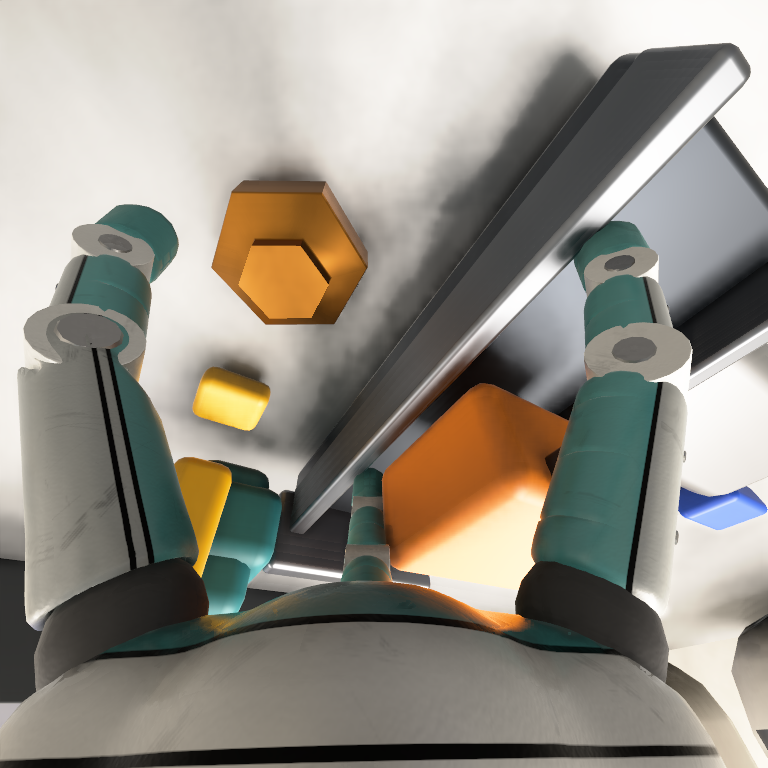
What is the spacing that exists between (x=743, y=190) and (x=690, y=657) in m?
3.36

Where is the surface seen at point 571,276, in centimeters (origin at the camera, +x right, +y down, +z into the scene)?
(7.5, -4.3, 13.5)

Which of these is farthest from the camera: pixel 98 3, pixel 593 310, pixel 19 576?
pixel 19 576

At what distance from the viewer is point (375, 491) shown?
0.566ft

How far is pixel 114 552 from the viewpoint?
0.04m

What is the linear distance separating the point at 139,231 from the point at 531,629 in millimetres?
120

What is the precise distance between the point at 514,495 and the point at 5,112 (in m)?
0.22

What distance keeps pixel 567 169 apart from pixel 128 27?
149 mm

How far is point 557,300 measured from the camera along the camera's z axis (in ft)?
0.47

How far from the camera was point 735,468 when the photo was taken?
0.23m

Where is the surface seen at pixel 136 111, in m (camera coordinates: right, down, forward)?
(-0.091, -0.100, 0.123)

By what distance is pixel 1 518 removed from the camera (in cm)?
32.0

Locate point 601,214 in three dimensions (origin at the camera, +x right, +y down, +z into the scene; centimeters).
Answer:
(6.3, -4.9, 9.8)

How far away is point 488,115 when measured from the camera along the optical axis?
0.422 ft

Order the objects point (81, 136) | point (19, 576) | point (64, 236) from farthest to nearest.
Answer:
point (19, 576) > point (64, 236) > point (81, 136)

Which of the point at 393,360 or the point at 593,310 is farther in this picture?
the point at 393,360

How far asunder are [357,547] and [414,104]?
0.563 ft

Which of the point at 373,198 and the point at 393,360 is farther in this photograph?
the point at 393,360

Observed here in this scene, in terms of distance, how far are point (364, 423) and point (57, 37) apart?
0.18 m

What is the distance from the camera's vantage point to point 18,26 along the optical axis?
108 millimetres

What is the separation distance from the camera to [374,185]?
14.3cm

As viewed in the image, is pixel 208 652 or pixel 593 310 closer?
pixel 208 652

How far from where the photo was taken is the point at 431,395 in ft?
0.48
